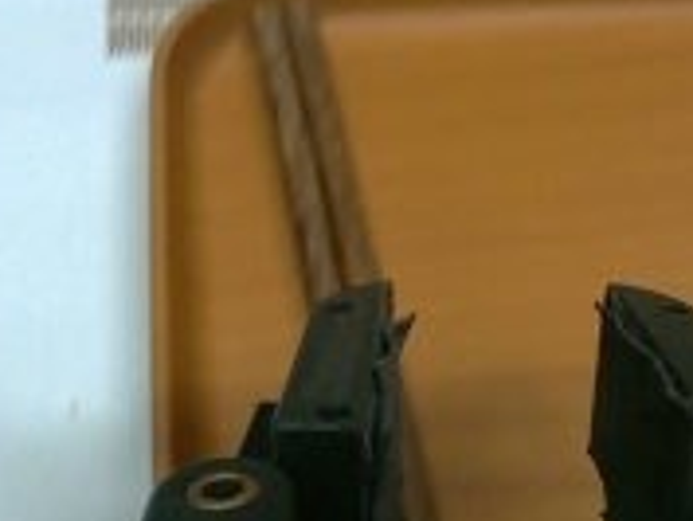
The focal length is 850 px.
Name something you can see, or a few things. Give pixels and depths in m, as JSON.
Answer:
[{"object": "brown chopsticks", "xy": [323, 178], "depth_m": 0.179}]

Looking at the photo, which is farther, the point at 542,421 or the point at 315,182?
the point at 315,182

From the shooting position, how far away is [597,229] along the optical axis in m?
0.17

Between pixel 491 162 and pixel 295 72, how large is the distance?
48mm

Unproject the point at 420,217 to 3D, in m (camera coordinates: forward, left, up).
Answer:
(0.175, -0.016, 0.009)

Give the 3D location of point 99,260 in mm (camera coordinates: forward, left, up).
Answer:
(172, 48, 0)

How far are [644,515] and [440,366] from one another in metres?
0.07

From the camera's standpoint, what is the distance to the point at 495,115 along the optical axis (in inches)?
7.60

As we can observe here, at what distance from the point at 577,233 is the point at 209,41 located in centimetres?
9.2

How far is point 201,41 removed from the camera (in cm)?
19.6

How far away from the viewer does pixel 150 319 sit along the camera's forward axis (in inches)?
5.83

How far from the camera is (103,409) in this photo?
0.501 ft

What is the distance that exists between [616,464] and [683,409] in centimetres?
1.9

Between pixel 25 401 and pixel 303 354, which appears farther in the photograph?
pixel 25 401

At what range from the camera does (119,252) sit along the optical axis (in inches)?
6.83

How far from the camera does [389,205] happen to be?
17.7 centimetres

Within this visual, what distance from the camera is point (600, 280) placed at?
0.17 meters

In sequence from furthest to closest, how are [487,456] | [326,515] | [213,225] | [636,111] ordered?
[636,111] → [213,225] → [487,456] → [326,515]
